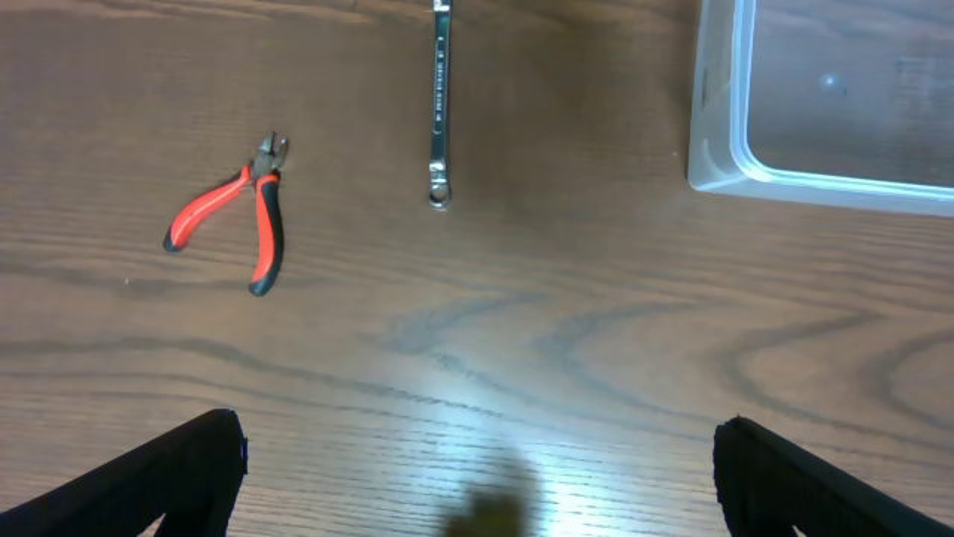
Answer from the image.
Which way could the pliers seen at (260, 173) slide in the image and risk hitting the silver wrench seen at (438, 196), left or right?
right
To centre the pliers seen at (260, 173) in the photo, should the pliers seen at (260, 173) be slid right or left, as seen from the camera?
right
